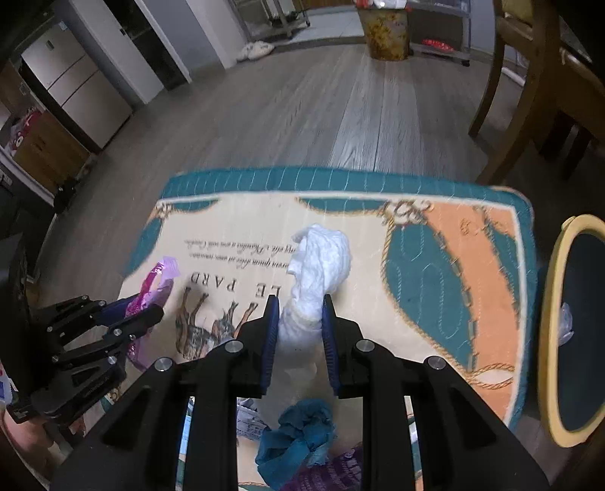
the rug at (x=473, y=264) camera distance:
164 mm
point (x=438, y=76) z distance from camera:
643 mm
Distance (the rug at (x=473, y=264), the white crumpled tissue at (x=320, y=264)):
151 mm
nearer the camera, the white crumpled tissue at (x=320, y=264) or point (x=99, y=252):
The white crumpled tissue at (x=320, y=264)
straight-line distance point (x=454, y=121) to point (x=314, y=161):
471 mm
